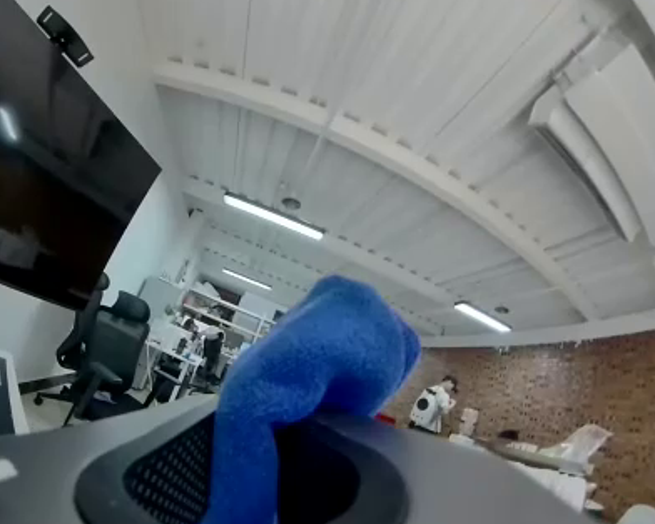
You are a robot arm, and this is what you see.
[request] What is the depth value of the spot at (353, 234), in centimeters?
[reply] 341.3
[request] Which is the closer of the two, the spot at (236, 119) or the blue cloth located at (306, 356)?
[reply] blue cloth located at (306, 356)
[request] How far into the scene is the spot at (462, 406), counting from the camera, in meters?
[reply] 4.083
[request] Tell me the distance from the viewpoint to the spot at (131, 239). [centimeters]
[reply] 206.5
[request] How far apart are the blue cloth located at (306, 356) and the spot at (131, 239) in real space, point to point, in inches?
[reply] 111.0
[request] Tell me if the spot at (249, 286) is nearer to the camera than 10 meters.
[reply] yes
